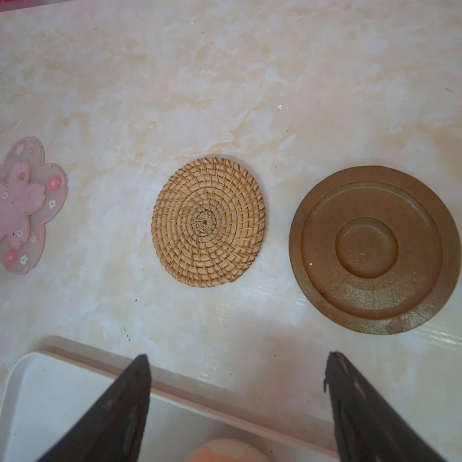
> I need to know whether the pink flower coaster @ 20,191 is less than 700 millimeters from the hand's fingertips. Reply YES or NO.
YES
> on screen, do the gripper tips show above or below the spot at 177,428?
above
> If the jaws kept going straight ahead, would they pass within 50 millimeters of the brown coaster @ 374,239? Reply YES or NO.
NO
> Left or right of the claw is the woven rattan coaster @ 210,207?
left
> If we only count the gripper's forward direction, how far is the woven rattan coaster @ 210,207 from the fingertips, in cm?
approx. 14.7 centimeters
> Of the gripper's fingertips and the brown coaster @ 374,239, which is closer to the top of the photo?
the brown coaster @ 374,239
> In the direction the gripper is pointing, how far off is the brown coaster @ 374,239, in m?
approx. 0.099 meters
